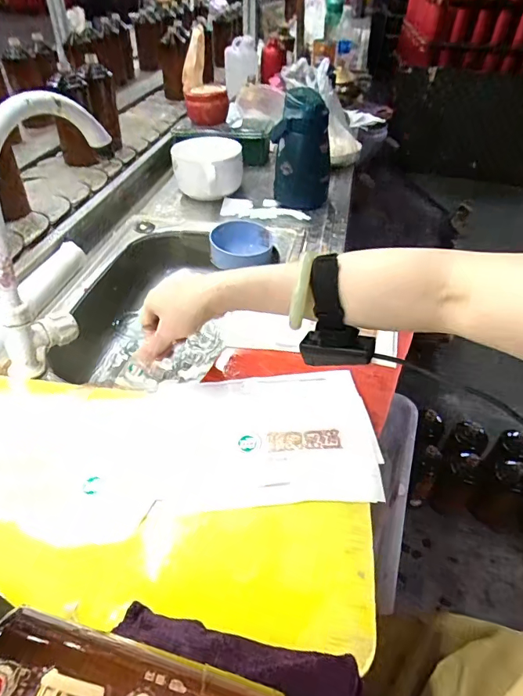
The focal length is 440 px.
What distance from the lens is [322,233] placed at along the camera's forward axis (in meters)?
0.823

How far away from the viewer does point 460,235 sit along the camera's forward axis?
2.493 metres

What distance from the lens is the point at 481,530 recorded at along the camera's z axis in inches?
39.57

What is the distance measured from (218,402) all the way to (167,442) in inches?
2.86

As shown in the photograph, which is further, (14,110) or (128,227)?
(128,227)

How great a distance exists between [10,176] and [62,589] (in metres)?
0.696

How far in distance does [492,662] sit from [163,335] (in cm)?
43.2

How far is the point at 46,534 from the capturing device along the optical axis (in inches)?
15.05

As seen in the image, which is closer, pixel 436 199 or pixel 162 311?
pixel 162 311

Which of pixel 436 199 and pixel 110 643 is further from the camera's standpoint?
pixel 436 199

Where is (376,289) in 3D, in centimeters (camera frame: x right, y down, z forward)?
(10.0, -5.1, 38.1)

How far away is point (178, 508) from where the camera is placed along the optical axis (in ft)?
1.298

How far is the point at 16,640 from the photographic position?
0.228 metres

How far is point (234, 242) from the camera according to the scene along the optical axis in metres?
0.784

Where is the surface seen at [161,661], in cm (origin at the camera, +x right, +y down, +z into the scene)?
(-5.5, 17.4, 24.3)

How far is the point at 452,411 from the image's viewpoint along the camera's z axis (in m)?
1.496

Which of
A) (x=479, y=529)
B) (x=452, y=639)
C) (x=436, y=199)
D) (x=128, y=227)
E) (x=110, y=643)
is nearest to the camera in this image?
(x=110, y=643)

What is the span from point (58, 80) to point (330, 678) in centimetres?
107.5

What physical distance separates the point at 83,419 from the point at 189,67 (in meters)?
0.991

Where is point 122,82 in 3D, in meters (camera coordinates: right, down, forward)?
(-0.472, -0.902, 1.484)

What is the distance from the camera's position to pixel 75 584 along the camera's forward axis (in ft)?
1.170

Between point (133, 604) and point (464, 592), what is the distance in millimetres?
844

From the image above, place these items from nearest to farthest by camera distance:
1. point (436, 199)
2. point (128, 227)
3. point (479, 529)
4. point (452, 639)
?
point (452, 639), point (128, 227), point (479, 529), point (436, 199)
